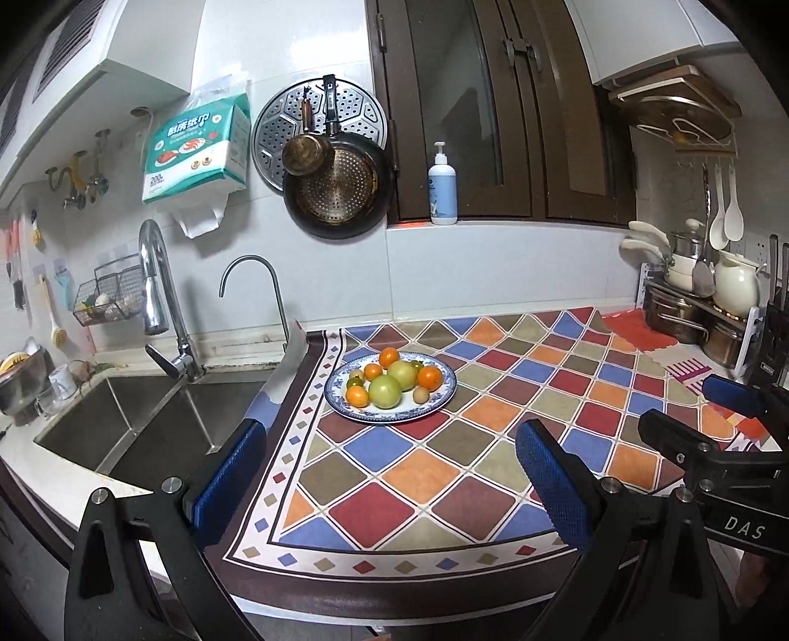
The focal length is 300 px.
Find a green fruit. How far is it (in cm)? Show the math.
Pixel: (384, 390)
Edge pixels: (377, 377), (393, 407)
Size in the image = sqrt((393 - 377)**2 + (407 - 377)**2) = 34 px
Real size ~ 5.0 cm
Depth = focal length * real size / size in the image = 300 * 5.0 / 34 = 44.1 cm
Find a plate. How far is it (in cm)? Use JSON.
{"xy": [407, 410], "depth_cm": 43.6}
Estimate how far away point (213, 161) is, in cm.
42.5
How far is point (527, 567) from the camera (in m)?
0.193
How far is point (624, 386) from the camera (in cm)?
41.5
